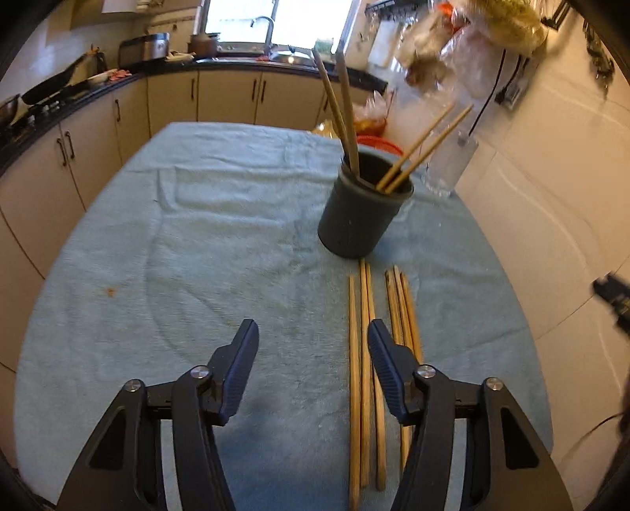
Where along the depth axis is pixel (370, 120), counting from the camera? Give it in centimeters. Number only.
106.9
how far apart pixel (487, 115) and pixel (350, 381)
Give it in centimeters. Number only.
77.3
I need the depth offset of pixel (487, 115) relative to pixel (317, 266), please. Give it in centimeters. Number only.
21.1
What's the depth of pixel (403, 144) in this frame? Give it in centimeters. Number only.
96.5
